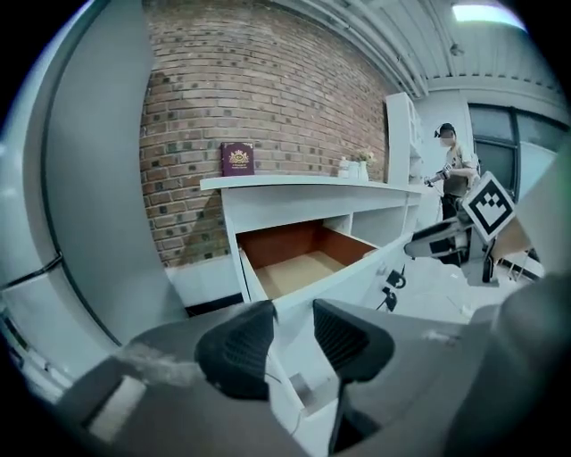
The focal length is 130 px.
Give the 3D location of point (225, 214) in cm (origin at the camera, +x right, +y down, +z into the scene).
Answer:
(-10.4, -2.7, 20.6)

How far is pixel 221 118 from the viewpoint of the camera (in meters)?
0.527

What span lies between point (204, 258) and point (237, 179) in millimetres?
727

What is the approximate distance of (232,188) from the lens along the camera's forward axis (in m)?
0.198

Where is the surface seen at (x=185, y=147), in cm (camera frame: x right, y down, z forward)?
(-50.4, -40.5, 49.3)

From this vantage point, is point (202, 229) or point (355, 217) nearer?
point (202, 229)

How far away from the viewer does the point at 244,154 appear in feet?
1.981

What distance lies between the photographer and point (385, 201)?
0.461m

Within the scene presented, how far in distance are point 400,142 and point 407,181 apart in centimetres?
44.9

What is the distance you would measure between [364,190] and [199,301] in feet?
3.277

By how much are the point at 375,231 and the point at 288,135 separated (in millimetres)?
808

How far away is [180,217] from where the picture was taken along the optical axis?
576 mm

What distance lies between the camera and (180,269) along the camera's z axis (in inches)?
24.39

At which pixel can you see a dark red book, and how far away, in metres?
(238, 160), 0.600 metres

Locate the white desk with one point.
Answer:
[303, 185]

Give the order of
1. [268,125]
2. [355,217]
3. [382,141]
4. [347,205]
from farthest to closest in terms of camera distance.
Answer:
[382,141] > [355,217] > [268,125] > [347,205]

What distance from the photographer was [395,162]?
1.189 meters

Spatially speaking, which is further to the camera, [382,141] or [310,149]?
[382,141]

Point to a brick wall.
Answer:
(268, 90)

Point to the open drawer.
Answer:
(299, 270)

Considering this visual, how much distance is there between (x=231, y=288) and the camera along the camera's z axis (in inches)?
30.11
